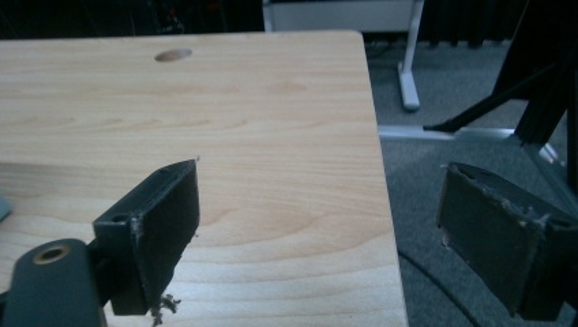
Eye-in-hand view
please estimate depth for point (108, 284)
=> 63 millimetres.
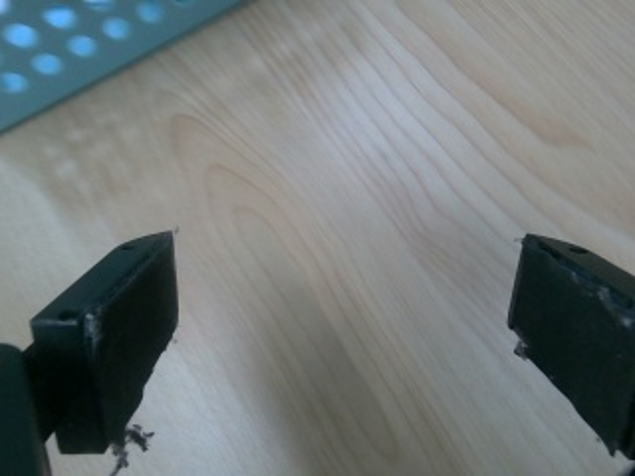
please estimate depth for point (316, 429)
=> 145 millimetres.
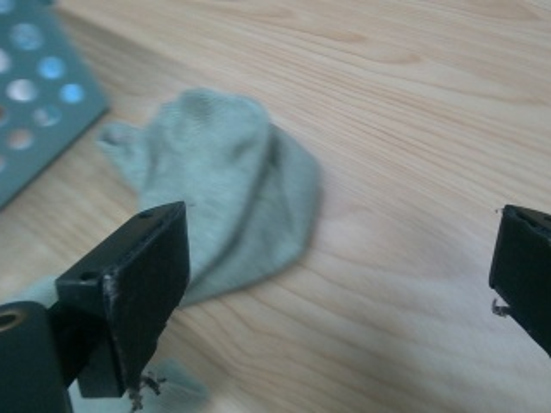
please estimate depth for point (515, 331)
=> 129 millimetres.
